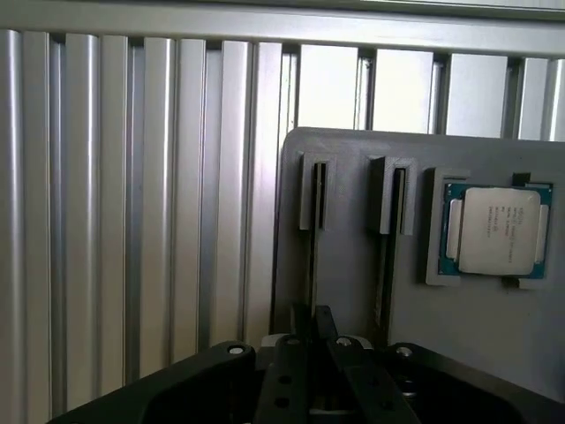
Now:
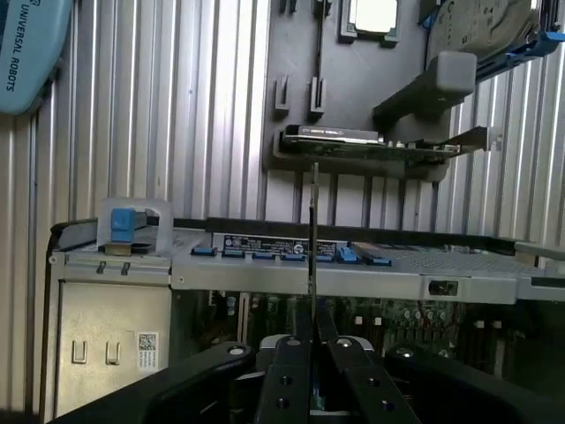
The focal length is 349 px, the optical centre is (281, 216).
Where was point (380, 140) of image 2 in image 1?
out of view
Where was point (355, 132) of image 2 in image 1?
out of view
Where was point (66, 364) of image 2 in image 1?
out of view
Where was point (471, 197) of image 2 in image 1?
out of view
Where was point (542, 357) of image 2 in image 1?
out of view
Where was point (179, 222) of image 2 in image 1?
out of view
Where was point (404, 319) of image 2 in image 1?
out of view
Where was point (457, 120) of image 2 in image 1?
out of view
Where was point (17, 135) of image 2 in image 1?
out of view
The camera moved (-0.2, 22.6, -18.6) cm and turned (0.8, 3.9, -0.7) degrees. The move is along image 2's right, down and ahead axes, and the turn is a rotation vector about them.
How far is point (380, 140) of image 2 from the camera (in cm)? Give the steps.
In image 1: out of view, so can't triangulate
Depth by eye ≈ 30.9 cm
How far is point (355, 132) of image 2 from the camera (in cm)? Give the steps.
In image 1: out of view, so can't triangulate
Depth by eye ≈ 30.7 cm
